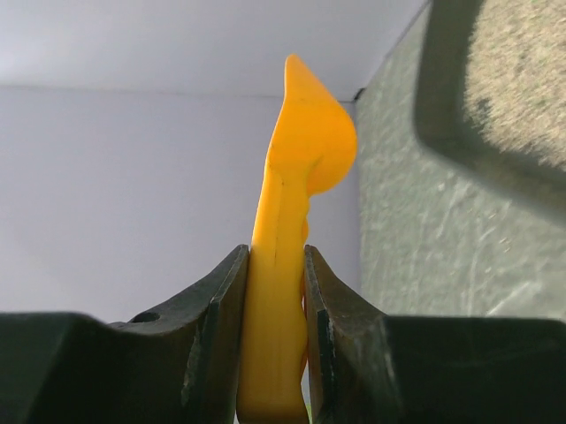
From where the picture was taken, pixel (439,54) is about 42 centimeters away.
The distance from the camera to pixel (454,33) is 41 centimeters.
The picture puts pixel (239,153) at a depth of 83 centimeters.
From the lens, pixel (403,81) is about 60 centimeters away.
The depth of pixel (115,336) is 4 centimeters.
